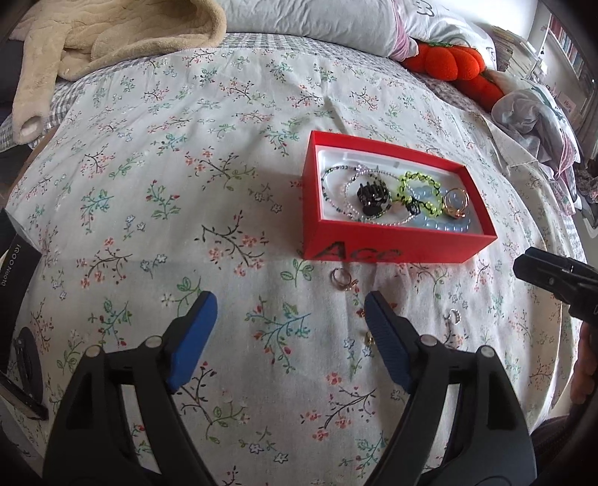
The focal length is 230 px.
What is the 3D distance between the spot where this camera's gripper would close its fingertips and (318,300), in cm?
4.6

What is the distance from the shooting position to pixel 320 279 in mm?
178

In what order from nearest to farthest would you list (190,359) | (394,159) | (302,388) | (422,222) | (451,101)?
(190,359), (302,388), (422,222), (394,159), (451,101)

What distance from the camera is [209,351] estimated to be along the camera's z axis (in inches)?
5.42

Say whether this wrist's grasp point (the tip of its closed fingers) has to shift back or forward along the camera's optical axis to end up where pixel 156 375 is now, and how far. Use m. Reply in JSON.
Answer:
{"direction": "back", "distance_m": 0.077}

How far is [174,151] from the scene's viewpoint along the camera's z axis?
8.65 inches

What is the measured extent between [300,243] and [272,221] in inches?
1.21

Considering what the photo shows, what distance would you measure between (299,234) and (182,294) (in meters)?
0.106

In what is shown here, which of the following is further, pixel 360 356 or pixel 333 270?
pixel 333 270

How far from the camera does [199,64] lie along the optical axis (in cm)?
30.3

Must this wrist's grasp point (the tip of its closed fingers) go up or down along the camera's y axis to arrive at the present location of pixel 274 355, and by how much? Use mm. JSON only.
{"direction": "down", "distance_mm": 48}

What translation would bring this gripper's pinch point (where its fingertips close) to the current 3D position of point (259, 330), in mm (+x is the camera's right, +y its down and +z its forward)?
(-21, 31, 20)

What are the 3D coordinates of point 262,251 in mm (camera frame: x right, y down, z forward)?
(-21, 12, 180)

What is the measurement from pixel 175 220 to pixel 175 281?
0.054 meters

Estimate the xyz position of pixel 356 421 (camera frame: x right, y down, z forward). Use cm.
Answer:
(4.9, 13.3, 12.0)

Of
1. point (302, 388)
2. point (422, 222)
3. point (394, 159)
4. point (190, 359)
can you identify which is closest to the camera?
point (190, 359)

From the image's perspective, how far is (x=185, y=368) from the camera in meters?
0.067

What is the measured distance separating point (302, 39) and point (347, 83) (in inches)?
12.22

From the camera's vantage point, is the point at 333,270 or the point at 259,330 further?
the point at 333,270

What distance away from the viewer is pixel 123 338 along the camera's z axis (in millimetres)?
124

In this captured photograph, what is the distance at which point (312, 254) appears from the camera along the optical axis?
0.175 metres

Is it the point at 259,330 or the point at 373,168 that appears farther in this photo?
the point at 373,168

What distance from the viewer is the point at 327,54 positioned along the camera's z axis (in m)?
0.378

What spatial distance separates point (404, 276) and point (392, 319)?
110 mm

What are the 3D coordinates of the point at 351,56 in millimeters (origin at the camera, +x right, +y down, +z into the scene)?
(155, -441, 425)

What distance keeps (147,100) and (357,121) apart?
36.2cm

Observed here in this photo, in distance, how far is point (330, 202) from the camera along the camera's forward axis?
164 mm
